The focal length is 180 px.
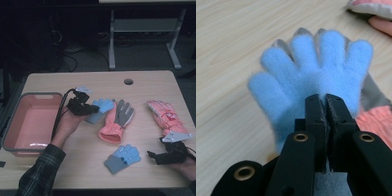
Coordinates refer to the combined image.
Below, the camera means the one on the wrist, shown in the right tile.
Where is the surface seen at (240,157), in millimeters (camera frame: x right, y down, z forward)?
(-54, 60, 185)

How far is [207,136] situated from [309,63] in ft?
0.447

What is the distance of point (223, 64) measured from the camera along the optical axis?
236 millimetres

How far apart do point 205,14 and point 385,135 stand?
0.972 ft

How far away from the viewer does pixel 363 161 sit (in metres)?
0.059

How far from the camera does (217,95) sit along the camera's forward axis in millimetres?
215

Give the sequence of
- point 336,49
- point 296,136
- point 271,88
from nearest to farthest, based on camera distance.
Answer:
point 296,136, point 271,88, point 336,49

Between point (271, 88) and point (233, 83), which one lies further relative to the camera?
point (233, 83)

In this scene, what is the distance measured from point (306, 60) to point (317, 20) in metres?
0.203

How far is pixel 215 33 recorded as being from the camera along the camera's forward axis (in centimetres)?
26.0

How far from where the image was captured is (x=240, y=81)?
227mm

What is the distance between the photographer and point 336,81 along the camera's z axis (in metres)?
0.120

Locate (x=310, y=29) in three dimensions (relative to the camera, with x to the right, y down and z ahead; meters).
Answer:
(0.026, -0.113, 0.288)

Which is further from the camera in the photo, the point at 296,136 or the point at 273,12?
the point at 273,12

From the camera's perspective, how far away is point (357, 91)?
11.9cm

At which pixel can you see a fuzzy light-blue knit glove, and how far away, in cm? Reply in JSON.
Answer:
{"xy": [314, 77], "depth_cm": 12.1}

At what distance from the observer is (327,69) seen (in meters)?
0.126

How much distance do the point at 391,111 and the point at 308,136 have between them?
0.149m
